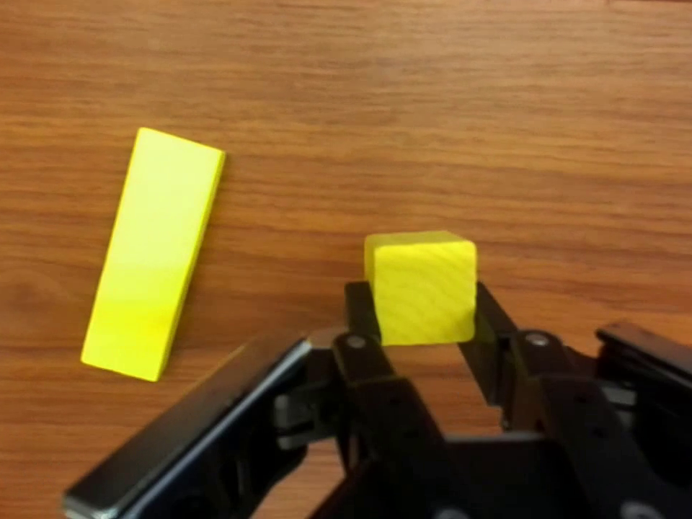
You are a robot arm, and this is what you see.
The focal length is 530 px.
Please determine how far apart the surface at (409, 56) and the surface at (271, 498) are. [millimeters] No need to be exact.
203
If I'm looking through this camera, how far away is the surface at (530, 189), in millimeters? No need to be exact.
217
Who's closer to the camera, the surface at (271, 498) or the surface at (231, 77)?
surface at (231, 77)
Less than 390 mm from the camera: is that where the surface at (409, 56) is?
Yes.
